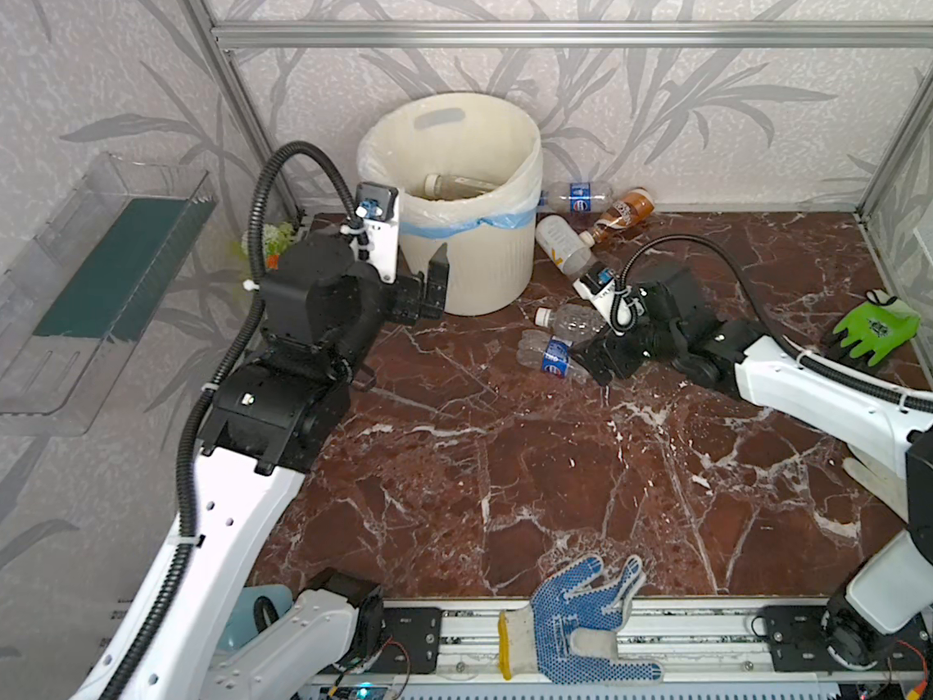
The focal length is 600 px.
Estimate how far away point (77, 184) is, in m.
0.722
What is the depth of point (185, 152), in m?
0.941
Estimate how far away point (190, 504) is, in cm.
41.1
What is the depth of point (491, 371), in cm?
100.4
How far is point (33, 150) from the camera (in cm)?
66.4
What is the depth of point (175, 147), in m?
0.915
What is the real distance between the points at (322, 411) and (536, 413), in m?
0.534
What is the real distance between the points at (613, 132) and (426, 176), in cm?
36.3
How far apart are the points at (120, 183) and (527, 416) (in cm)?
65.2
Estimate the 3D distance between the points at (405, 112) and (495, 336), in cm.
40.3
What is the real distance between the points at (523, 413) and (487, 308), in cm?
21.6
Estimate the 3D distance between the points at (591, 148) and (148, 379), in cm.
82.1
